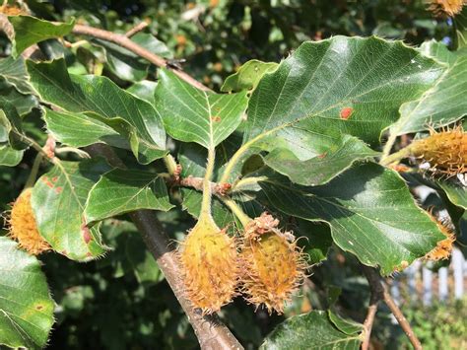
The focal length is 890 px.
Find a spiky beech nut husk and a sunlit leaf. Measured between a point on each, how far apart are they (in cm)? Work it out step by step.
Spiky beech nut husk: pixel (270, 264), depth ≈ 22.4 cm
Sunlit leaf: pixel (361, 214), depth ≈ 24.1 cm
Offset across the image ≈ 2.8 cm
Depth offset = 24.1 - 22.4 = 1.7 cm
Distance = sqrt(offset across the image^2 + depth offset^2) = sqrt(2.8^2 + 1.7^2) = 3.3 cm
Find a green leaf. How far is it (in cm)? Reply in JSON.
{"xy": [333, 104], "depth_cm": 24.5}
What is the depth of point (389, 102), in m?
0.237
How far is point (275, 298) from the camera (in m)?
0.227
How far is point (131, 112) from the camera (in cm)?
24.6
